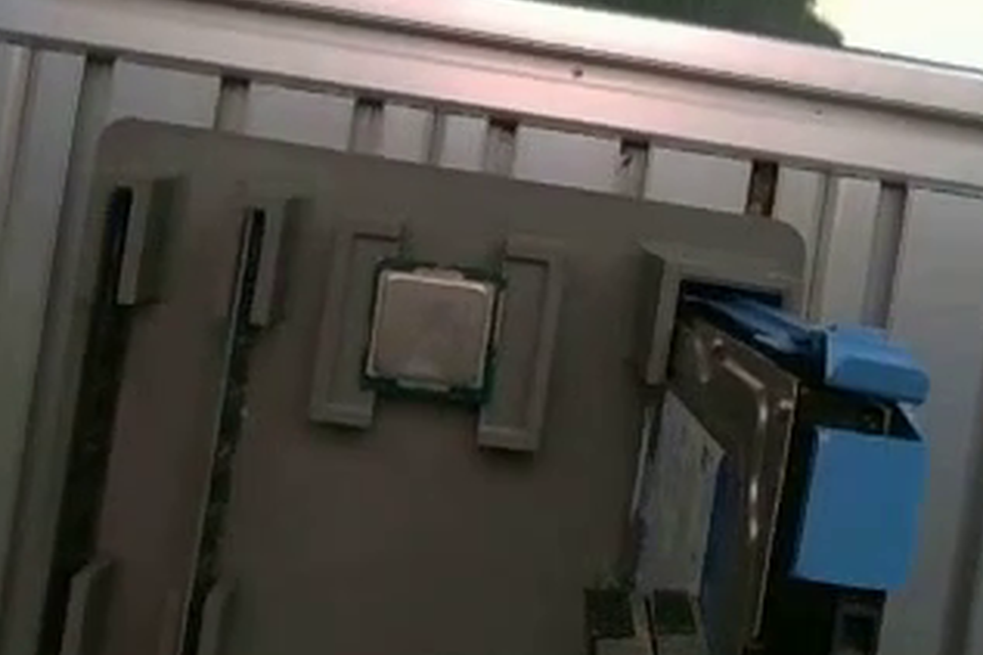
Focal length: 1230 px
The way the processor must go, vertically in the frame, to land at the disk is down.
Horizontal move in the image needed to bring the processor to the disk: right.
